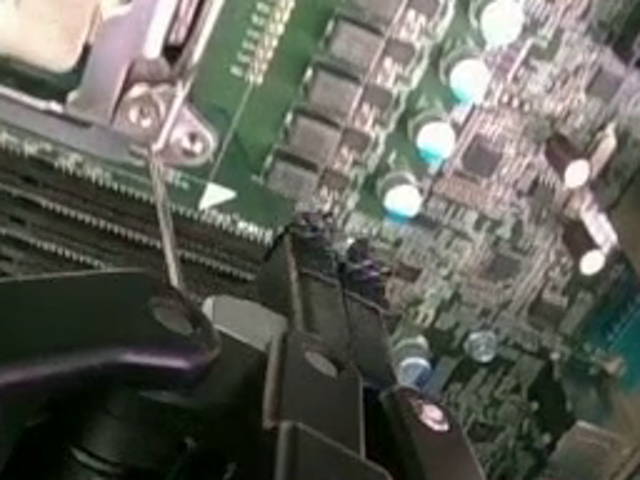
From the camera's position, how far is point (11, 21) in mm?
191

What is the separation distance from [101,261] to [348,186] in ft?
0.190

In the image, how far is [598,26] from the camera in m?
0.206

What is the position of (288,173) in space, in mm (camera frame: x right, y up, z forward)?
(-7, 13, 210)

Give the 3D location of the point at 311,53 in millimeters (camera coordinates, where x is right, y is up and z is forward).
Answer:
(-2, 37, 205)

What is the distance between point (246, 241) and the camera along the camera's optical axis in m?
0.222

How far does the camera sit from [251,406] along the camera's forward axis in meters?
0.112

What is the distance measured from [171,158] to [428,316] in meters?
0.070

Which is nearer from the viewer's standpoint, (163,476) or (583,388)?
(163,476)

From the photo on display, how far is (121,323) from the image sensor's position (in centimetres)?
10.4

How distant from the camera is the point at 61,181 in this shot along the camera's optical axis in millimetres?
213

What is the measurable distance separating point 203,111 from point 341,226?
40 mm

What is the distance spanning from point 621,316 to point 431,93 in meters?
0.070

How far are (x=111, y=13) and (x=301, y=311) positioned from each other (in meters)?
0.087

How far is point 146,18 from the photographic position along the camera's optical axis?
194mm

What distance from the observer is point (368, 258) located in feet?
0.532

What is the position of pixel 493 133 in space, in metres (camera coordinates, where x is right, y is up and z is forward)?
(0.036, 0.022, 0.215)

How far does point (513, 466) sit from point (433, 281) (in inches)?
2.39

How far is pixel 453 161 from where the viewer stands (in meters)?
0.217
